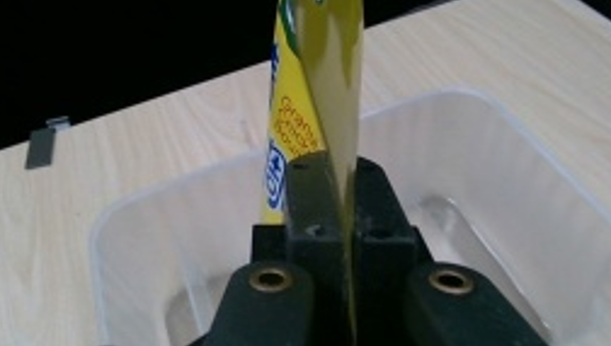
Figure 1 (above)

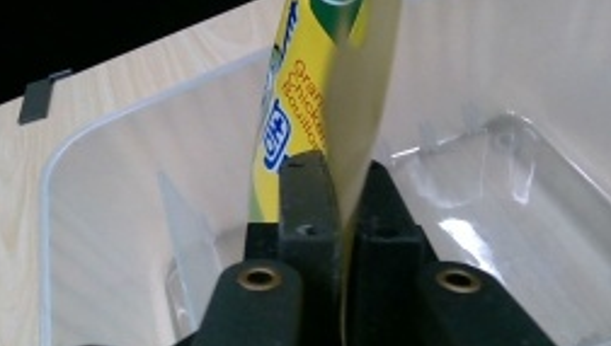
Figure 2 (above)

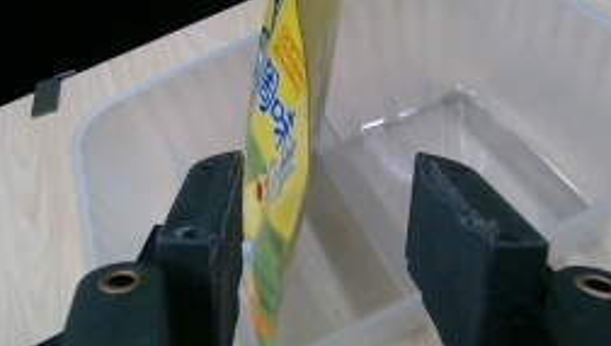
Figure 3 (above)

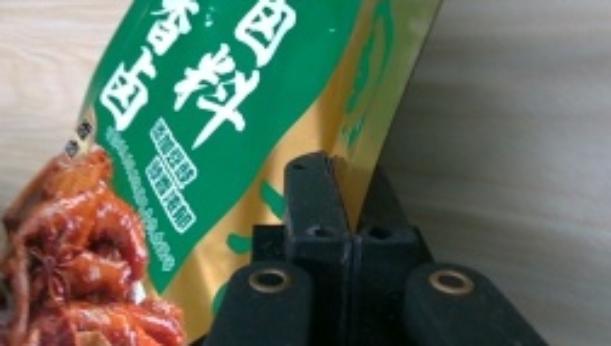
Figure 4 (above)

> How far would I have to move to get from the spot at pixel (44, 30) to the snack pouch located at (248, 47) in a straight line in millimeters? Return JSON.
{"answer_mm": 181}
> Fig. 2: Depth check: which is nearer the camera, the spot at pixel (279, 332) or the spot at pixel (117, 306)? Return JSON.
{"answer": "spot at pixel (279, 332)"}
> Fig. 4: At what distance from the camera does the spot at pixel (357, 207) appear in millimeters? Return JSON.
{"answer_mm": 88}
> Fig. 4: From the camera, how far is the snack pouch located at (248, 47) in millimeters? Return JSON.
{"answer_mm": 141}
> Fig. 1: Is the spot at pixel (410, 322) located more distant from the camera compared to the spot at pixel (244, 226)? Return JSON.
{"answer": false}
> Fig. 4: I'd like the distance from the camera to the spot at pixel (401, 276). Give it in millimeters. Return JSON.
{"answer_mm": 78}
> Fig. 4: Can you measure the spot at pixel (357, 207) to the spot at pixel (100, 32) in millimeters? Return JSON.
{"answer_mm": 202}
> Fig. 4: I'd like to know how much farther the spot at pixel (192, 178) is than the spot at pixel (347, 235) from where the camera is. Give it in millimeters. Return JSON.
{"answer_mm": 69}
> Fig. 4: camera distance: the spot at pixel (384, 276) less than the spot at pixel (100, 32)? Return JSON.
{"answer": true}
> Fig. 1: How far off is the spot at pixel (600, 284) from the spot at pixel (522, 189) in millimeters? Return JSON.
{"answer_mm": 65}
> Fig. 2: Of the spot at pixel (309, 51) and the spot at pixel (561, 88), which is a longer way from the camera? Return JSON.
{"answer": "spot at pixel (561, 88)"}
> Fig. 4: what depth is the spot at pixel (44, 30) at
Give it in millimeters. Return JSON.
{"answer_mm": 268}
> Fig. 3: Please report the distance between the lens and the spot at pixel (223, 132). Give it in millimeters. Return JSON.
{"answer_mm": 296}
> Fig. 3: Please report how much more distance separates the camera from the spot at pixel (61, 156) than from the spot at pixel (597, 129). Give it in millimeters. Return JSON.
{"answer_mm": 122}
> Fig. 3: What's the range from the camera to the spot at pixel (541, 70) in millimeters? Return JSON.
{"answer_mm": 278}
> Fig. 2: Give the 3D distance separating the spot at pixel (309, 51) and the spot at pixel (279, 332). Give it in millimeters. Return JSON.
{"answer_mm": 51}
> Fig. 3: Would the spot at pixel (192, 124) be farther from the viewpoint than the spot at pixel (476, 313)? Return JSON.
{"answer": true}
